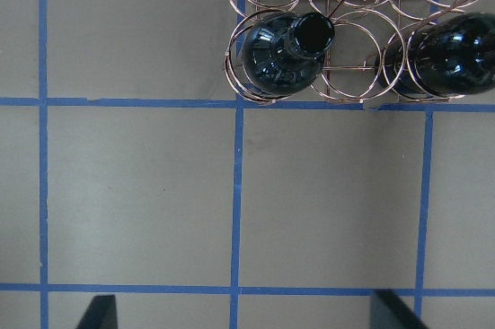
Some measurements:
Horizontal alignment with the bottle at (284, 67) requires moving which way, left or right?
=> Right
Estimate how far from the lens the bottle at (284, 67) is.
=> 33.6 cm
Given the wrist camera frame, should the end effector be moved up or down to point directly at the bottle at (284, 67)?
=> Up
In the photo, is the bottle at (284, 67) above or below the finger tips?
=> Above
